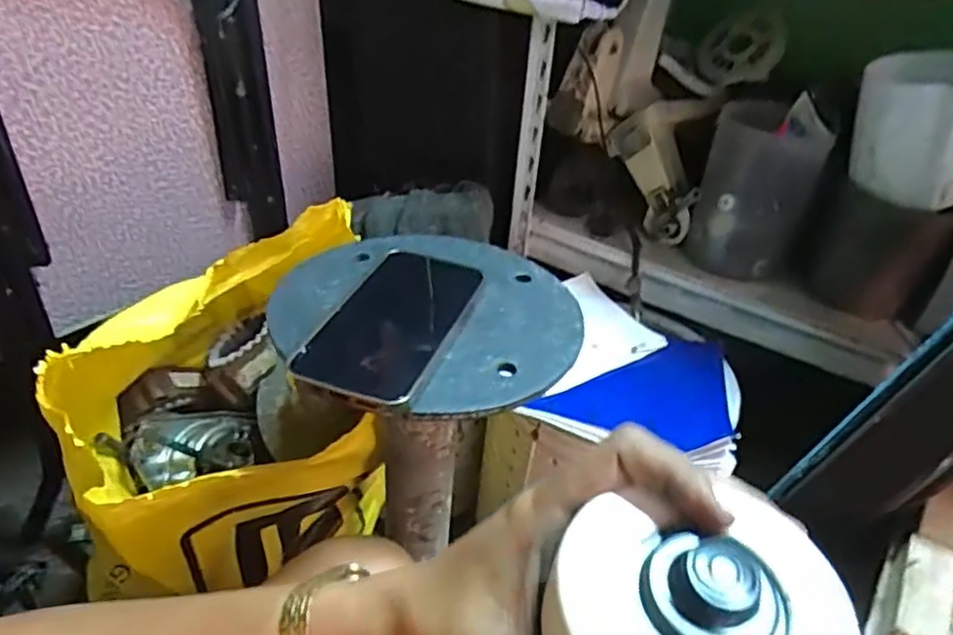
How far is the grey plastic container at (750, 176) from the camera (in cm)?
85.0
